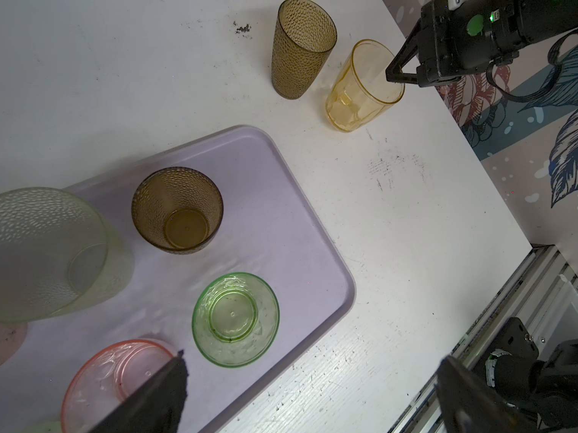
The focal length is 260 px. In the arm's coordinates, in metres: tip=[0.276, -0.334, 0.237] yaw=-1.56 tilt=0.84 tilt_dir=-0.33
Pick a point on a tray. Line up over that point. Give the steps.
Tray: pixel (295, 221)
Where the gripper would land: (240, 331)
Gap right in the image ≈ 0.061 m
Gap up in the image ≈ 0.128 m
Image right, in the arm's axes = (cos(yaw), sin(yaw)) = (cos(-1.56), sin(-1.56)) = (0.011, -1.000)
Image up, in the arm's axes = (-sin(yaw), cos(yaw)) = (1.000, 0.011)
Move = gap right × image right + gap up × image up = 0.061 × (0.011, -1.000) + 0.128 × (1.000, 0.011) = (0.129, -0.060) m
Goal = tip + move = (0.276, -0.334) + (0.129, -0.060) = (0.405, -0.394) m
Length of the move = √(0.129² + (-0.060)²) = 0.142 m
Lined up before moving (within 0.02 m)? 0.142 ≥ 0.02, so no
